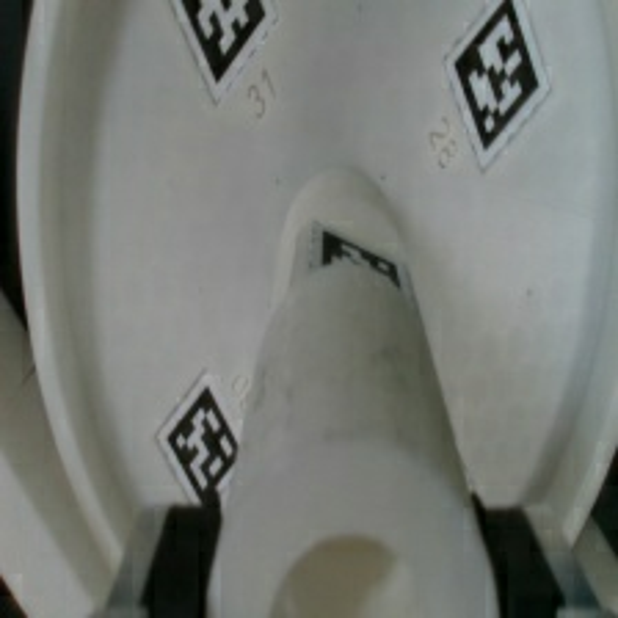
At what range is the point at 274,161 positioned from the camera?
0.470 ft

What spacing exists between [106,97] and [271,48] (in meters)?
0.053

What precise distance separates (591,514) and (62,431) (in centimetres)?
19.5

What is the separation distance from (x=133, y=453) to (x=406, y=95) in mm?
118

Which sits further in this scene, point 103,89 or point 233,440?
point 233,440

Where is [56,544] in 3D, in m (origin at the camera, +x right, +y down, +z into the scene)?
(-0.082, 0.043, 0.139)

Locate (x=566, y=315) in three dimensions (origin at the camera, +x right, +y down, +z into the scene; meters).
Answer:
(0.090, 0.002, 0.155)

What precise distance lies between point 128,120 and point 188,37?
25mm

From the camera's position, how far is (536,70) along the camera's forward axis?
141 millimetres

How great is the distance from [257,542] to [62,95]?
0.110m

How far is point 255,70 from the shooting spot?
13.8 centimetres

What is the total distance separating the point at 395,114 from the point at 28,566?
0.143 m

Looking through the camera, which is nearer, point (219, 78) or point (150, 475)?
point (219, 78)

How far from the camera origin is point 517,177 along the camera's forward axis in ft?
0.479

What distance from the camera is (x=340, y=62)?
13.8 centimetres

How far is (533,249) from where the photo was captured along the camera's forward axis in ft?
0.493

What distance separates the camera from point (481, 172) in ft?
0.477

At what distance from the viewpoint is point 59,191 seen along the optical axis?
139 mm

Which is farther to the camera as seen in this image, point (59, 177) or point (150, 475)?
point (150, 475)

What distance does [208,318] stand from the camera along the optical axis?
0.500 ft

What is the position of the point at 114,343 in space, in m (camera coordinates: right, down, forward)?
(-0.069, 0.008, 0.152)
